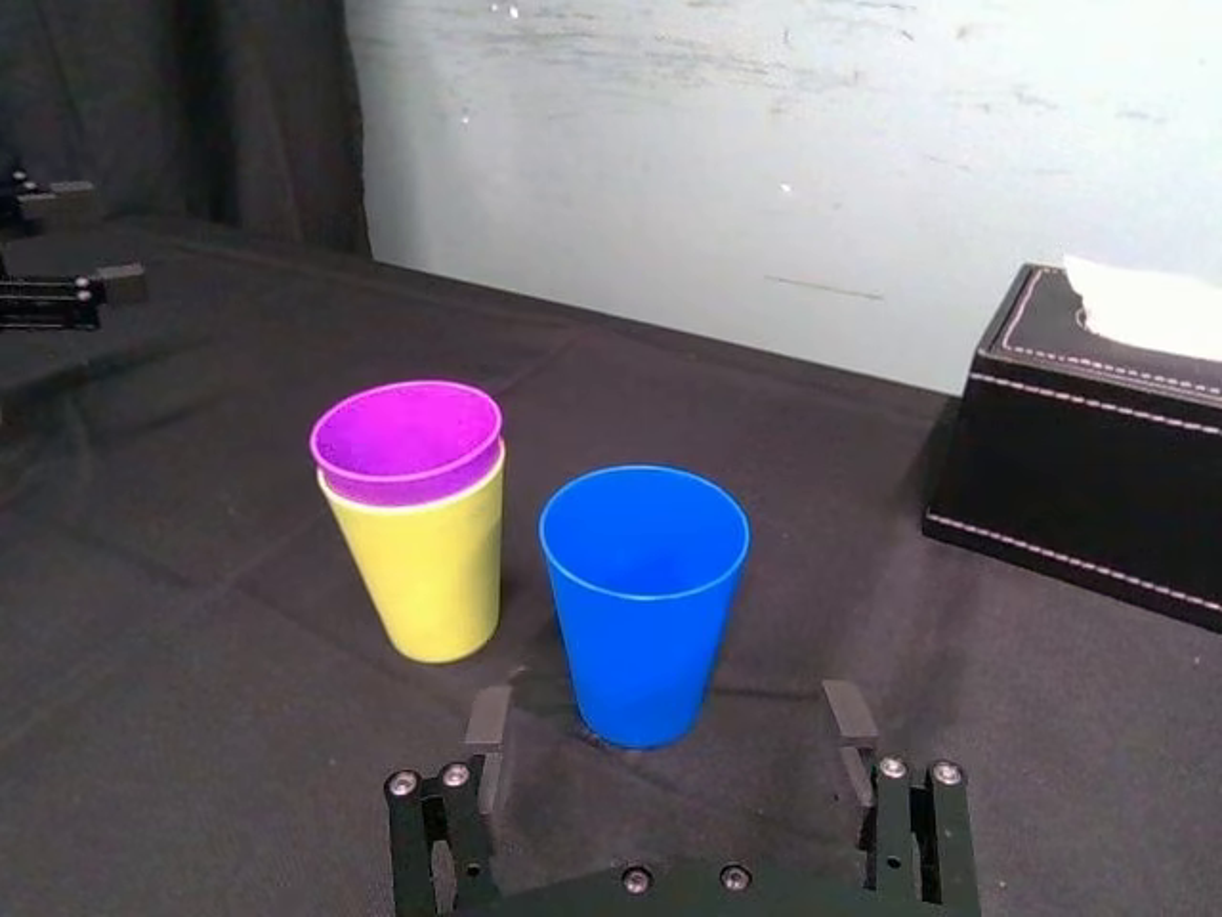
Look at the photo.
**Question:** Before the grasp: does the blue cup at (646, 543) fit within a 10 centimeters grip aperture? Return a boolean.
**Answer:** true

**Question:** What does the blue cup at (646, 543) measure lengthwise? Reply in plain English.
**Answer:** 9.1 centimeters end to end.

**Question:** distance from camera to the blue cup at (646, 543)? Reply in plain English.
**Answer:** The depth is 26.8 centimeters.

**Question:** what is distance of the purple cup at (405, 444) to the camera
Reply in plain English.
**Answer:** 28.6 centimeters.

